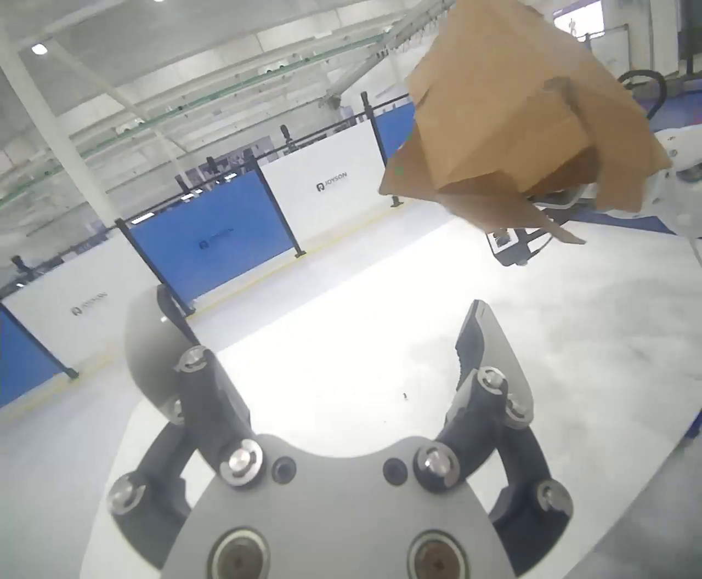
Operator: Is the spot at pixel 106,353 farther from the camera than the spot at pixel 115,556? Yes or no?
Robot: Yes
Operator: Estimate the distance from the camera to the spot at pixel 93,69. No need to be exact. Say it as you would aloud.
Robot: Three hundred forty-one centimetres
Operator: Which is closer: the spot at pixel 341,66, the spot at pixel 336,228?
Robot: The spot at pixel 336,228
